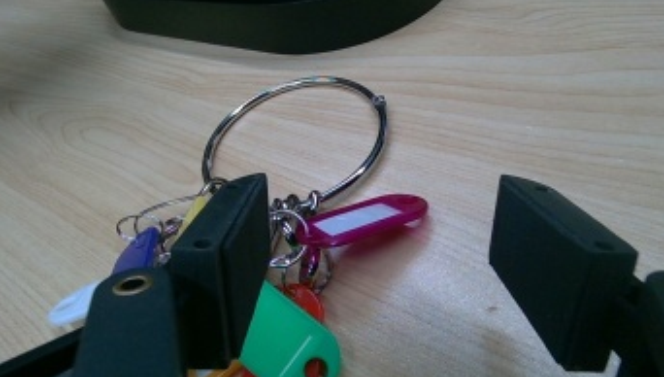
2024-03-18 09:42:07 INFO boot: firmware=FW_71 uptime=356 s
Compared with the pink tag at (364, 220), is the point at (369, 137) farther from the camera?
yes

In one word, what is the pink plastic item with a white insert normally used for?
Labelling

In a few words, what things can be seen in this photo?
Key ring, coloured tags, black gripper jaws, wood-look surface, dark object

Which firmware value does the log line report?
The log line reports the firmware as FW_71.

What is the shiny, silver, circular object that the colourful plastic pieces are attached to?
A large metal key ring

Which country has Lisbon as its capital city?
Lisbon is the capital of Portugal.

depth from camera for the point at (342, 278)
13.9 cm

